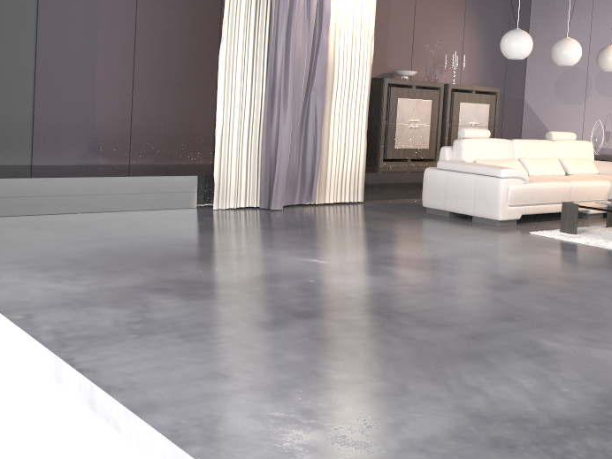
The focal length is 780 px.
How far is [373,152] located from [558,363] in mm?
6351

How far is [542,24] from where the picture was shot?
1140 cm

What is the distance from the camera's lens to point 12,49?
6.85 m

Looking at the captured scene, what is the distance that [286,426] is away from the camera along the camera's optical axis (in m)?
2.52

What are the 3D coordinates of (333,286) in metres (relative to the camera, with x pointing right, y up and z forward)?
(0.15, -0.32, 4.44)

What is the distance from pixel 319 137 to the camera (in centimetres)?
756

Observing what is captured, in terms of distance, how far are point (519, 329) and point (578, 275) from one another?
159 centimetres

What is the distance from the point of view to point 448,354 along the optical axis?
11.1ft

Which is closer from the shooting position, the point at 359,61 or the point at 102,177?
the point at 102,177

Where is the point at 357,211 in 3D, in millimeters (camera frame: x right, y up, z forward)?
(498, 174, 7611)

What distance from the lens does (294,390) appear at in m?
2.83

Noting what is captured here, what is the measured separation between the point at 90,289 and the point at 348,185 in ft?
14.6

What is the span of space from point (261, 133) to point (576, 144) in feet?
12.7

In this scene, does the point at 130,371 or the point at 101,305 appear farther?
the point at 101,305

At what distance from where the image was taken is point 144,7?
24.9ft

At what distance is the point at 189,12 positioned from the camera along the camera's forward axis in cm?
791

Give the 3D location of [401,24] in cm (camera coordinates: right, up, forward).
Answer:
(124, 263, 990)

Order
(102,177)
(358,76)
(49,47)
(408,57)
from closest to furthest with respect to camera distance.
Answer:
(102,177) < (49,47) < (358,76) < (408,57)

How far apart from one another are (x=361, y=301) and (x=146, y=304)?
1113 millimetres

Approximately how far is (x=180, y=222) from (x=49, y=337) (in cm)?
313

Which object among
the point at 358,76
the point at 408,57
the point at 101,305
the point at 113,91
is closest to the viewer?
the point at 101,305

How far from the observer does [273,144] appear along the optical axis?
726cm
